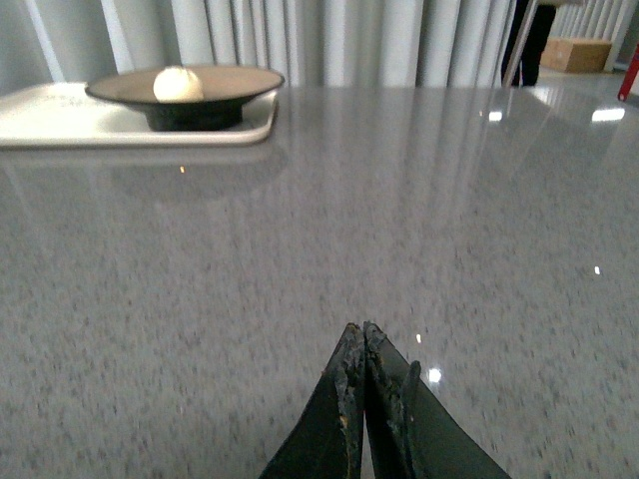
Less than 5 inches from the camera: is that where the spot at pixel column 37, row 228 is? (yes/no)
No.
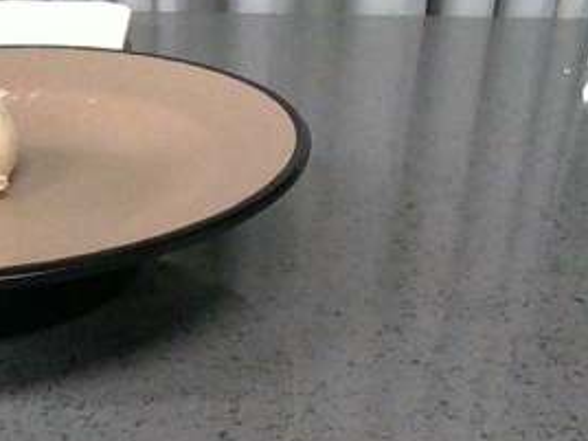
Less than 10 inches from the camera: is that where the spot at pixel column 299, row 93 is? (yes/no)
No.
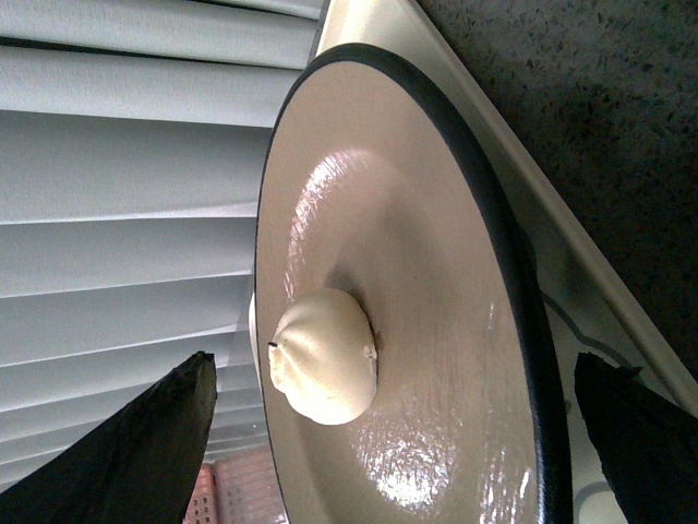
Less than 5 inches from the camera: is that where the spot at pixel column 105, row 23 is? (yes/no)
No.
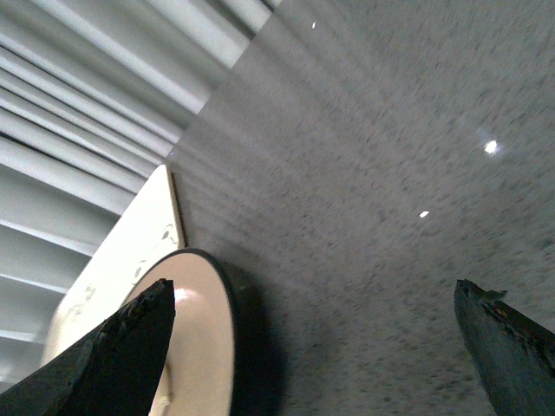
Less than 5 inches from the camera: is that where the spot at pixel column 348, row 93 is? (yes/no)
No.
